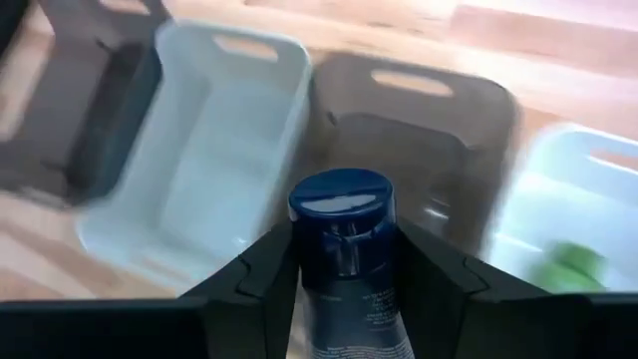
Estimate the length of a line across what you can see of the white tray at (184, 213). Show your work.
True size ≈ 19.9 cm
Edges: (151, 278), (253, 31)
Size in the image = √((253 - 151)² + (278 - 31)²) = 267 px
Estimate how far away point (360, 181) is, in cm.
9.3
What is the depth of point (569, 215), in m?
0.247
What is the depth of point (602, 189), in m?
0.236
